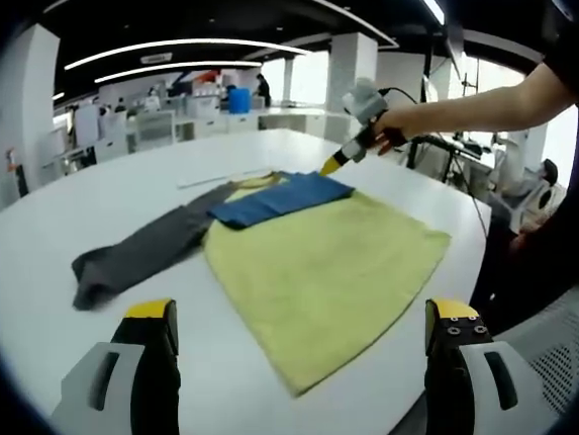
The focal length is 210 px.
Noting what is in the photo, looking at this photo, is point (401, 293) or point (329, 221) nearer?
point (401, 293)

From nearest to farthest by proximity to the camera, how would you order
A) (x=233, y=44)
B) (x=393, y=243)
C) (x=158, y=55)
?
(x=393, y=243) < (x=158, y=55) < (x=233, y=44)

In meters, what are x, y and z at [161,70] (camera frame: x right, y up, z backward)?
(-3.889, 4.285, -4.382)

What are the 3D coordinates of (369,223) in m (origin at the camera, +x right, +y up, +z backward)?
(0.143, -0.010, -0.368)

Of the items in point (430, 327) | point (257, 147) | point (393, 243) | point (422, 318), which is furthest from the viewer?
point (257, 147)

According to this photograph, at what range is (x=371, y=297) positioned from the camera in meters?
0.229

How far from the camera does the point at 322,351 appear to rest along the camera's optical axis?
0.174 meters

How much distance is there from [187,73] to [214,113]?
15.482 ft

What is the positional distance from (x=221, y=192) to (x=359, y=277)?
1.089 ft

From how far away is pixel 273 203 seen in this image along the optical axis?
0.404 metres

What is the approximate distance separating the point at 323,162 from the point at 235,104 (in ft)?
7.360

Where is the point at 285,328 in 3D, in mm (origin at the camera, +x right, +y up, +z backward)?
(-5, -112, -197)

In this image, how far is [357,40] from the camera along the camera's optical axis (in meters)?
3.070

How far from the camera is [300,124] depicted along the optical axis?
299.7 cm

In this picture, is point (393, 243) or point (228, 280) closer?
point (228, 280)

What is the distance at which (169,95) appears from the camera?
4.793 meters

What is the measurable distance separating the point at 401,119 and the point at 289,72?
261.74 inches

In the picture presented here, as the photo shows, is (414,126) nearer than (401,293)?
No

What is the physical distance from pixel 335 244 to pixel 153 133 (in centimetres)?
218.0

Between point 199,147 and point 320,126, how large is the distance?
2703mm

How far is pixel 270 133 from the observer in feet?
3.676

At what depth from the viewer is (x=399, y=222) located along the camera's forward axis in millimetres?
375

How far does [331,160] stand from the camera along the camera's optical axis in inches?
15.09
